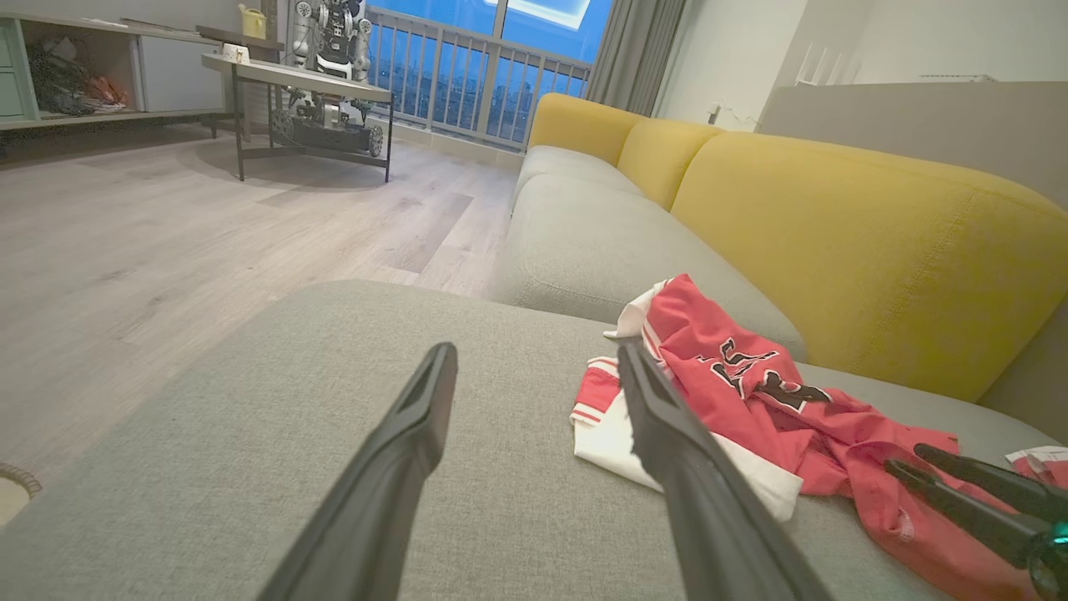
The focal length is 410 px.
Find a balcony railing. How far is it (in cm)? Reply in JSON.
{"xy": [468, 76], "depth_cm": 323.0}
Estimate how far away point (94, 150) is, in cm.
161.4
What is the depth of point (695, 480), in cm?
6.8
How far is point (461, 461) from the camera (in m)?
0.261
